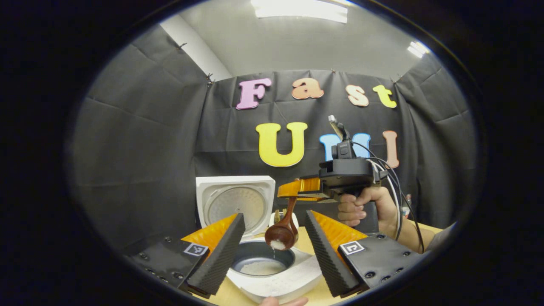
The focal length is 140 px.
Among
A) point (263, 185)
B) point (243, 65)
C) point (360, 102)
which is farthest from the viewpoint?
point (243, 65)

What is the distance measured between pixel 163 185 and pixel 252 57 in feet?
8.651

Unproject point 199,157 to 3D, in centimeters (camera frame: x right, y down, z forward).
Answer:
(-53.2, 1.9, 91.4)

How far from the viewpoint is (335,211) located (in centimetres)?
77.1

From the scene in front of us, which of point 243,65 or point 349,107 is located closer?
point 349,107

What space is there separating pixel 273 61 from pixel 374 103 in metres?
2.098

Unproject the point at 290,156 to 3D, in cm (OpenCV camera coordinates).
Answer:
(12.1, 1.3, 87.6)

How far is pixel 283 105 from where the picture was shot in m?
0.964

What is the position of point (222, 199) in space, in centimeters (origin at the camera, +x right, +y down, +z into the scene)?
(-13.1, 13.8, 33.0)

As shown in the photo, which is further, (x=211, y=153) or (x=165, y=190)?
(x=211, y=153)

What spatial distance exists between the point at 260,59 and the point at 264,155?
7.582ft

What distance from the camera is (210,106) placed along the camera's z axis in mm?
1024

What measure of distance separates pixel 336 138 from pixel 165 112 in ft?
3.769

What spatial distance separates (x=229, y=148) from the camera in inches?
36.54

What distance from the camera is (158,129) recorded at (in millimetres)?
587

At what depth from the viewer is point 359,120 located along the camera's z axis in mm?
843

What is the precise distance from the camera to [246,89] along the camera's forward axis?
3.398 feet

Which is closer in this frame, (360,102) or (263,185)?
(263,185)

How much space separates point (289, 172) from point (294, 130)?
0.324 m

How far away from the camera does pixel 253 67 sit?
7.244 ft

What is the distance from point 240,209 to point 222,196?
0.088 m

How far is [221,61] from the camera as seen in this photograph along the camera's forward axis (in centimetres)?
194.1

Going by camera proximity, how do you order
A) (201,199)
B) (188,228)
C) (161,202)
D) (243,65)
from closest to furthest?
(201,199) < (161,202) < (188,228) < (243,65)
